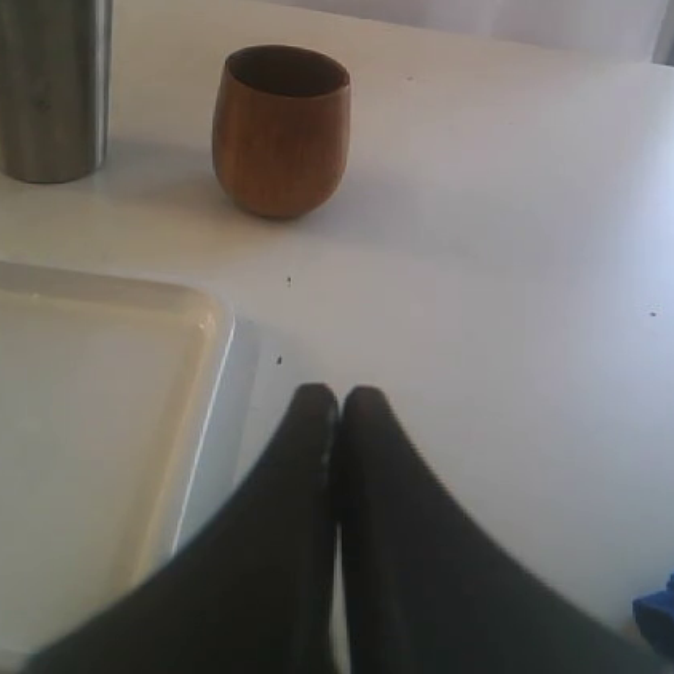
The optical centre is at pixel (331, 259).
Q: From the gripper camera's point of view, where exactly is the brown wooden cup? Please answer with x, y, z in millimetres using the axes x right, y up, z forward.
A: -25, 69, 390
